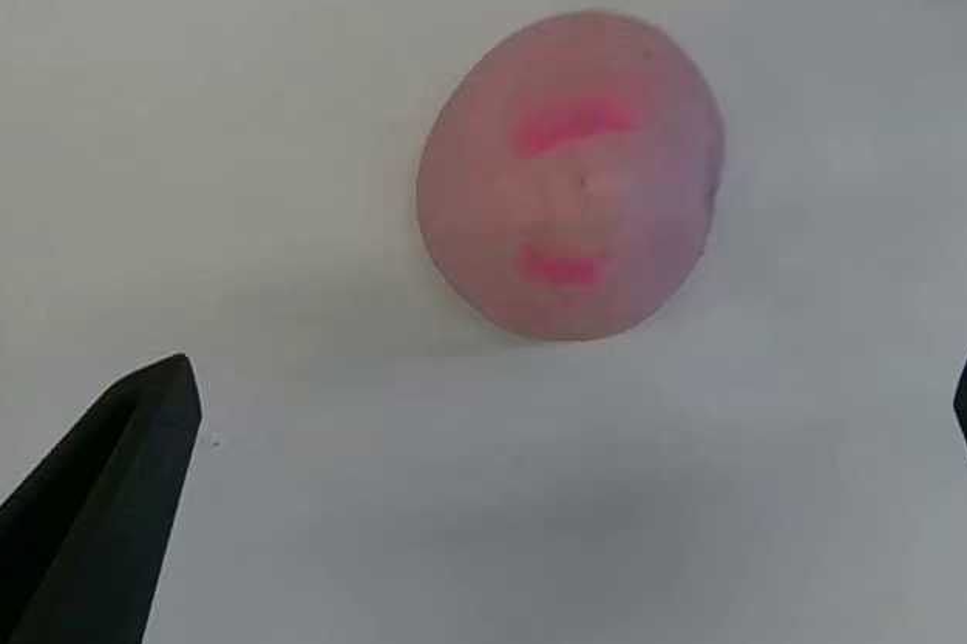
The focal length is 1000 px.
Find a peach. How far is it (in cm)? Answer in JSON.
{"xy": [570, 179], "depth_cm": 19.2}
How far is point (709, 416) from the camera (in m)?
0.251
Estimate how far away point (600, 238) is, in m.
0.196
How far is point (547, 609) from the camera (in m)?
0.260
